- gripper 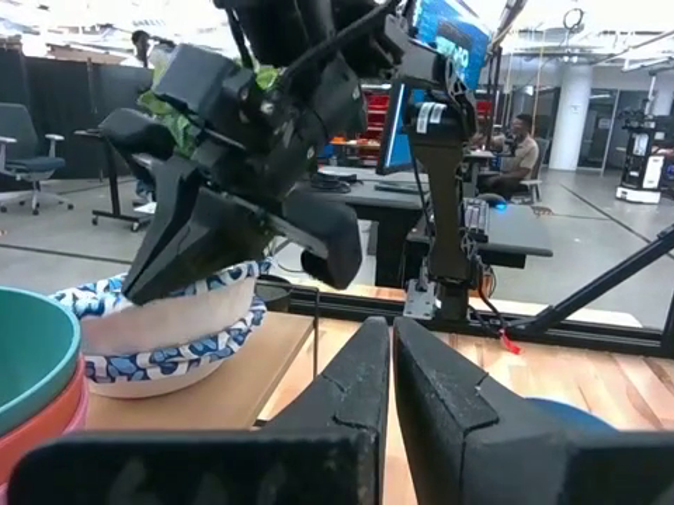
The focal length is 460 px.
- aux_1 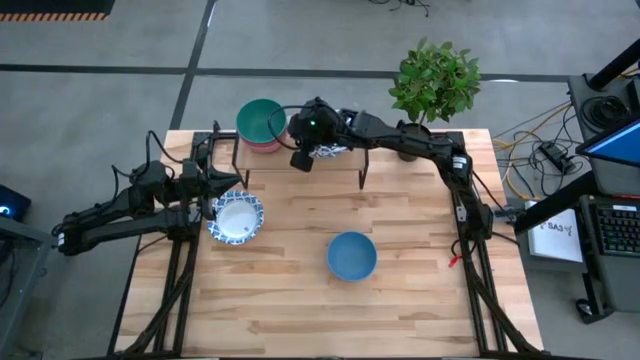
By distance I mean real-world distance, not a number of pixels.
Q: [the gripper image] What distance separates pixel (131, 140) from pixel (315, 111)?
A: 118 millimeters.
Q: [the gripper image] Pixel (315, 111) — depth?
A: 296 millimeters.
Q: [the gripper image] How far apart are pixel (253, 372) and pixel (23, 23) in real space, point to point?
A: 6221 millimeters.
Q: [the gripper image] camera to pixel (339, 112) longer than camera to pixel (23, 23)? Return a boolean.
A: False
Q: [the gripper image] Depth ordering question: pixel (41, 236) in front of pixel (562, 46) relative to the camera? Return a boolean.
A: True
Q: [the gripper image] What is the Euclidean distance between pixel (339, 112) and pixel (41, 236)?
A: 4514 millimeters.
